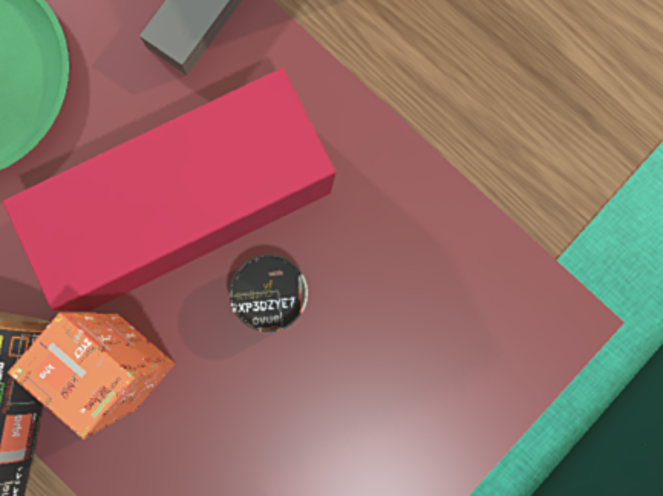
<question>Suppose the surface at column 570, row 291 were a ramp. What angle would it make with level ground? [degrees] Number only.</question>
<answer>0</answer>
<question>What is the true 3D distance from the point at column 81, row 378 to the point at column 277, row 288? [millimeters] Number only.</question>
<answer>145</answer>
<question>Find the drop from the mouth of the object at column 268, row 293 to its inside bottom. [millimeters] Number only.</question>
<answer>15</answer>
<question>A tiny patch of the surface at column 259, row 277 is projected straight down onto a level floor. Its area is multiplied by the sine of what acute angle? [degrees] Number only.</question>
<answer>90</answer>
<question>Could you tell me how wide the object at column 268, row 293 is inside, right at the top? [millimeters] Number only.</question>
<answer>45</answer>
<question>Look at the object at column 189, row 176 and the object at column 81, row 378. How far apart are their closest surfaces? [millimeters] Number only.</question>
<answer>9</answer>
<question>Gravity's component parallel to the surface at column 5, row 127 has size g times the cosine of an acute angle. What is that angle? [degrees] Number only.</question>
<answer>90</answer>
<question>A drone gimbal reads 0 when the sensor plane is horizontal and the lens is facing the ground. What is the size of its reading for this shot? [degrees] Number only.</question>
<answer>6</answer>
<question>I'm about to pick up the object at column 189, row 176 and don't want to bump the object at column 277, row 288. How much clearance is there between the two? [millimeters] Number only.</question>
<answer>17</answer>
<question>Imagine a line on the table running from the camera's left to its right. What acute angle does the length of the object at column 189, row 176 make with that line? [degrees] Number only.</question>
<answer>26</answer>
